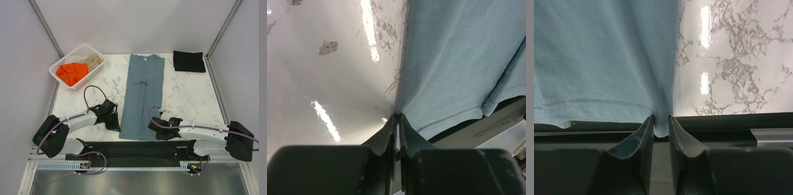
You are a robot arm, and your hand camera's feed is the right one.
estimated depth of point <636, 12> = 12.1cm
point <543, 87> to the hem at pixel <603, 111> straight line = 6.5cm
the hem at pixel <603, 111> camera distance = 16.6cm
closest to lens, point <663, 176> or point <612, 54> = point <612, 54>
